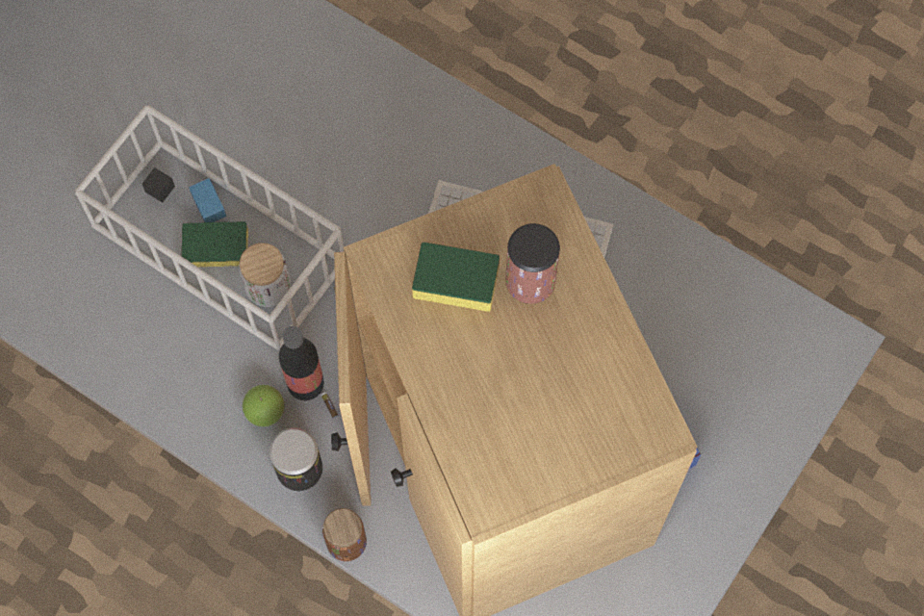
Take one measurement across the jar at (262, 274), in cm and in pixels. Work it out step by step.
Physical span ≈ 7.4 cm
Edges: (241, 280), (287, 269)
Span in the image = √((287 - 241)² + (280 - 269)²) = 47 px
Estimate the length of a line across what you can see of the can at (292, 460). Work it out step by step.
Physical span ≈ 7.3 cm
Edges: (273, 467), (319, 452)
Span in the image = √((319 - 273)² + (467 - 452)²) = 48 px
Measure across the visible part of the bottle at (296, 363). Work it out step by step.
Physical span ≈ 5.7 cm
Edges: (281, 367), (318, 358)
Span in the image = √((318 - 281)² + (367 - 358)²) = 38 px
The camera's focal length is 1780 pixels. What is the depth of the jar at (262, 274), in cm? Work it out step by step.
Depth = focal length · physical span / span in the image = 1780 · 7.4 / 47 = 280.3 cm
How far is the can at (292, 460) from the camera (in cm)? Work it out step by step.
Depth = focal length · physical span / span in the image = 1780 · 7.3 / 48 = 270.7 cm
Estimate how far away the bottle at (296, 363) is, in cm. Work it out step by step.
Depth = focal length · physical span / span in the image = 1780 · 5.7 / 38 = 267.0 cm
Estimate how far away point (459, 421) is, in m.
2.274
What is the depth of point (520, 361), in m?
2.302
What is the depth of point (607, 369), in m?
2.298
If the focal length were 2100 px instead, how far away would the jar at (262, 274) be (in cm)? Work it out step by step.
Depth = focal length · physical span / span in the image = 2100 · 7.4 / 47 = 330.6 cm
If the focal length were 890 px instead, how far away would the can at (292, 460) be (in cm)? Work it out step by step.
Depth = focal length · physical span / span in the image = 890 · 7.3 / 48 = 135.4 cm
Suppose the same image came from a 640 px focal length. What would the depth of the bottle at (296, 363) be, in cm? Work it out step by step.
Depth = focal length · physical span / span in the image = 640 · 5.7 / 38 = 96.0 cm
